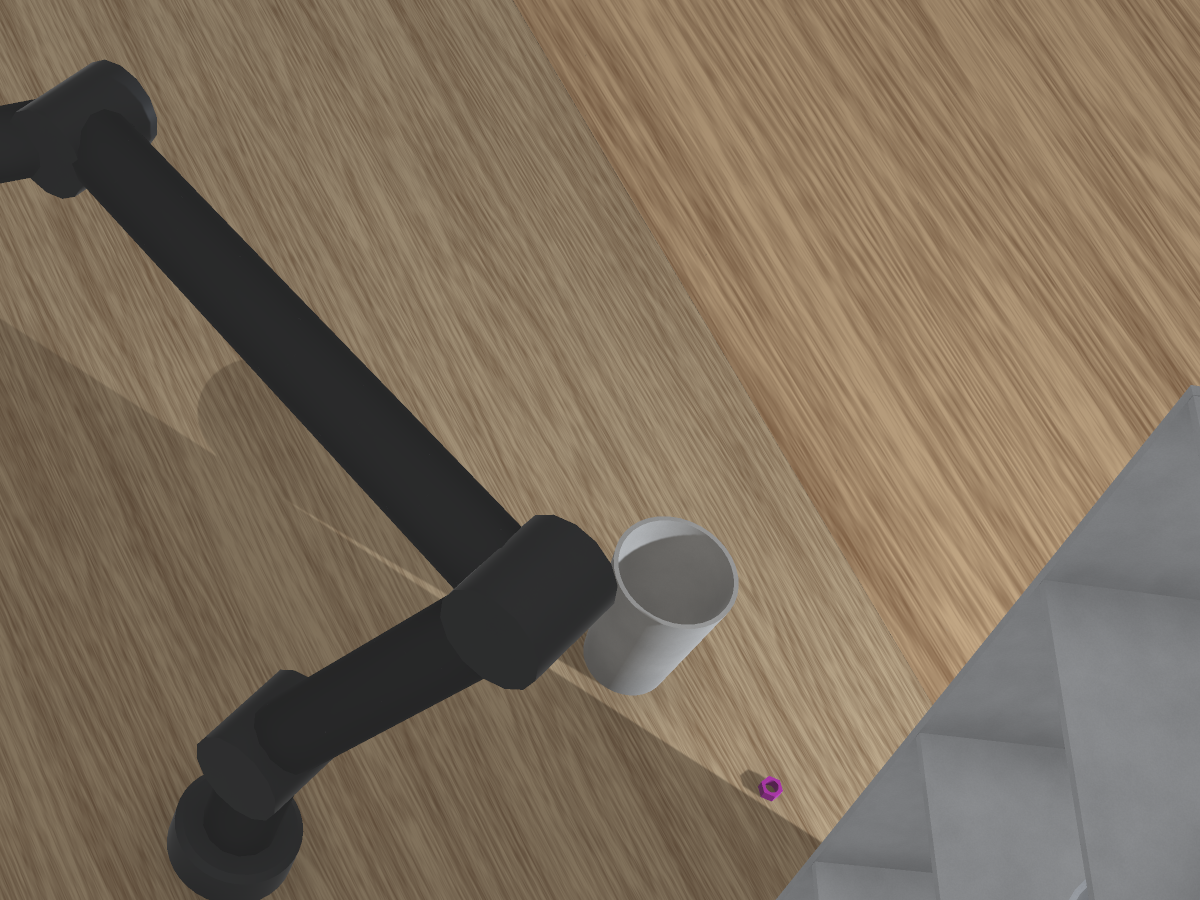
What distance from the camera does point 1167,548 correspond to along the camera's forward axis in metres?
1.242

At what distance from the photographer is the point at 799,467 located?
2.847 m

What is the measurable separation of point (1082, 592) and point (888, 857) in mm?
289

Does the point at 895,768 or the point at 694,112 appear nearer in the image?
the point at 895,768

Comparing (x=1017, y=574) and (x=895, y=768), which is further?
(x=1017, y=574)

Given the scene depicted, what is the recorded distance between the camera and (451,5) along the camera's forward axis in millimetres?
2003

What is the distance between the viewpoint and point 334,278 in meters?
1.827

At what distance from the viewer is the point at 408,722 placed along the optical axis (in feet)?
5.415

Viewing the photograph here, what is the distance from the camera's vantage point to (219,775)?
1.458 meters

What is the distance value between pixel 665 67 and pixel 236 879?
5.780 feet

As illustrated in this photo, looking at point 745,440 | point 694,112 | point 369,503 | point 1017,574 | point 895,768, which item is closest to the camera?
point 895,768

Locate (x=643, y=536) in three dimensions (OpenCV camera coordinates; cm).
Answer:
(2.7, 5.3, 166.7)

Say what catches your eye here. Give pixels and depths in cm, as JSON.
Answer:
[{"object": "nut", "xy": [772, 783], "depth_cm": 169.9}]

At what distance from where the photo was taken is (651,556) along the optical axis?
1.688 metres

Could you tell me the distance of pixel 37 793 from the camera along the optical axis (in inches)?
61.10

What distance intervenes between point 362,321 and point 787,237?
1279 millimetres

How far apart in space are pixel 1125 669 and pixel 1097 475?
68.84 inches

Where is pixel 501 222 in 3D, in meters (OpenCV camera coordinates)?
(-0.069, -0.160, 1.899)
